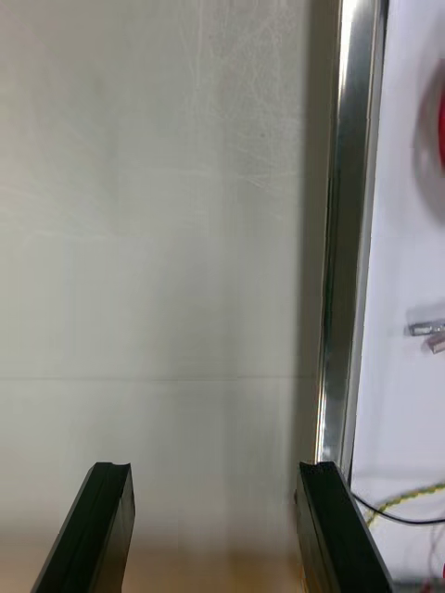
Find the distance between the point at (80, 374) and the camera. Reply in plain English.

It's about 7.4 inches away.

Find the distance between the point at (244, 227) and the camera. Reply in plain English.

It's about 6.2 inches away.

Find the distance between the point at (400, 374) and the camera. Reply in plain English.

It's about 6.8 inches away.

